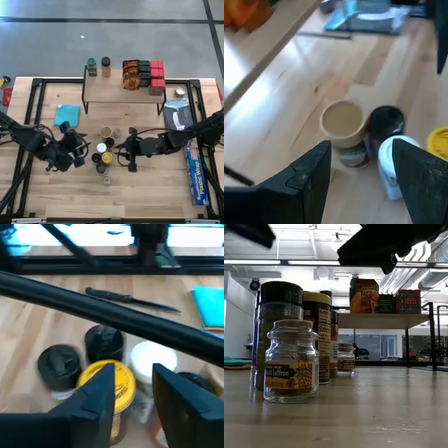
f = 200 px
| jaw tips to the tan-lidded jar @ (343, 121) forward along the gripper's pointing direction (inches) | 5.2 |
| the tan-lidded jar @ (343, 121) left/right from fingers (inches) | left 0.3 |
